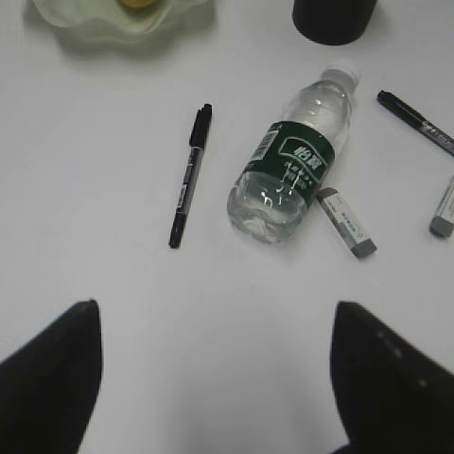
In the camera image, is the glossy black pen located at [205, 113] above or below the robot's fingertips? In the camera image, the glossy black pen located at [205, 113] is above the robot's fingertips.
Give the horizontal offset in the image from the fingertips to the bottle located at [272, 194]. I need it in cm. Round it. About 5cm to the right, I think.
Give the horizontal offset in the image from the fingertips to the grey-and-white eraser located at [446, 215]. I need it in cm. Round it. About 19cm to the right, I think.
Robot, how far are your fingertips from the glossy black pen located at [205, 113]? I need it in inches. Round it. Close to 13in.
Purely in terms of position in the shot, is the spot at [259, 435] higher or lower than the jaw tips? In the shot, the spot at [259, 435] appears lower than the jaw tips.
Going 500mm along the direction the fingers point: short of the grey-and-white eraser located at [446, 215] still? No
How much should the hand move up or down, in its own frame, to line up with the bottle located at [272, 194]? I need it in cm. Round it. You'd move 4cm down.
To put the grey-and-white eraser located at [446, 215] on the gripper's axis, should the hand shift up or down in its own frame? The gripper should go down.
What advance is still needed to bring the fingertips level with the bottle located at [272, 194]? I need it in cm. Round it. 22cm from the fingertips.
